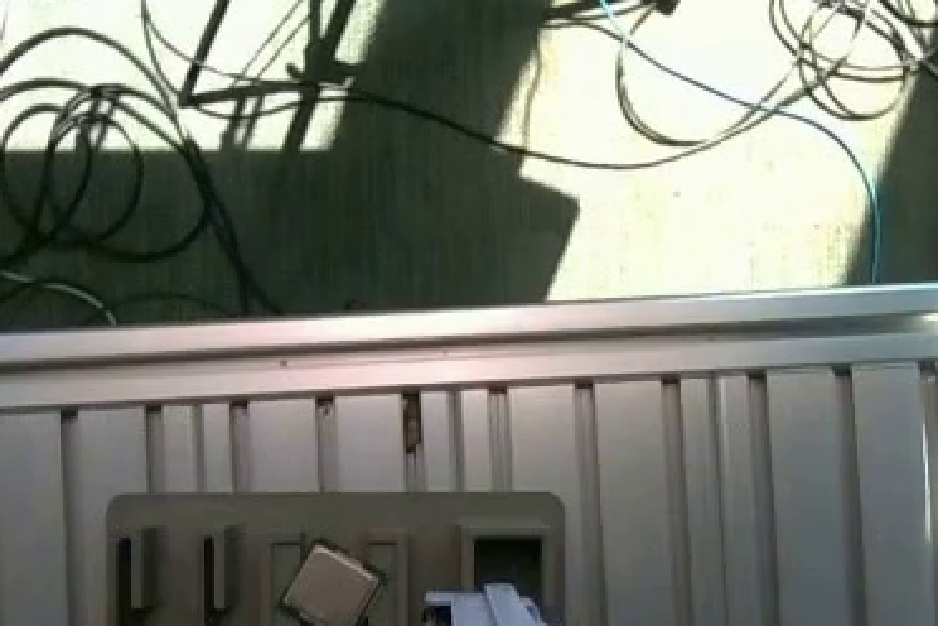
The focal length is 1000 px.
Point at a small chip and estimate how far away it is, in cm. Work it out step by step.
Pixel: (334, 584)
Edge pixels: (298, 573), (364, 610)
Apparent size = sqrt((364 - 298)^2 + (610 - 573)^2) = 76 px
True size: about 3.3 cm
Depth = focal length * true size / apparent size = 1000 * 3.3 / 76 = 43.4 cm
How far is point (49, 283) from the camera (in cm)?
132.0
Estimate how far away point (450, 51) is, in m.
1.314
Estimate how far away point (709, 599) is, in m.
0.458
